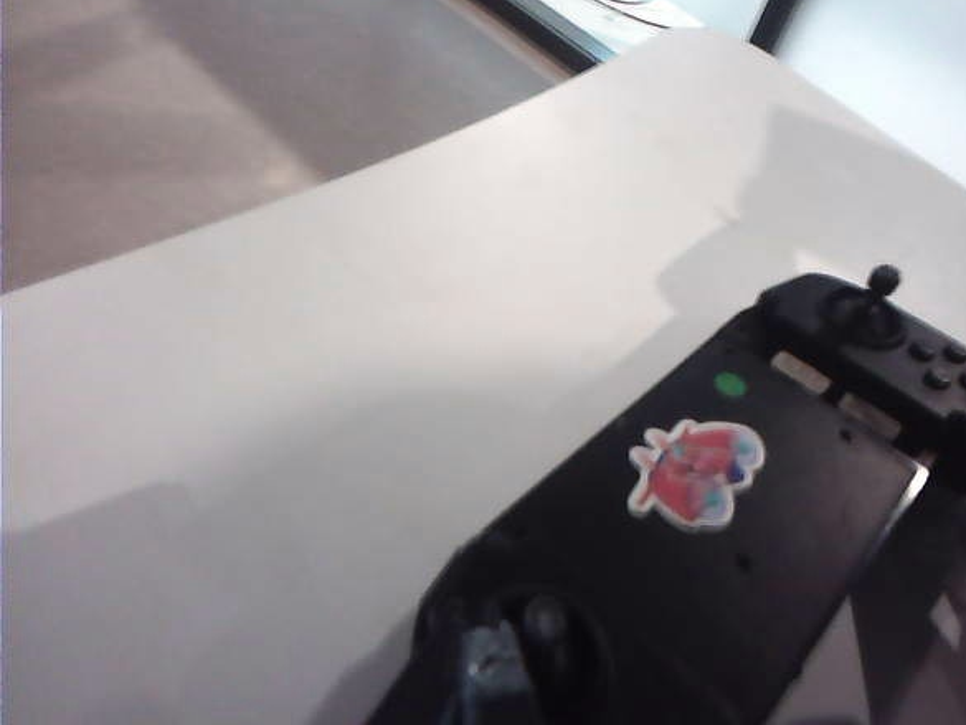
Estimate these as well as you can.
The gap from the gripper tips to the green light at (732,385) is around 179mm.
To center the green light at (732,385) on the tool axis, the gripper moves 73mm right and 62mm down.
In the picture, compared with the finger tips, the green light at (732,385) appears higher.
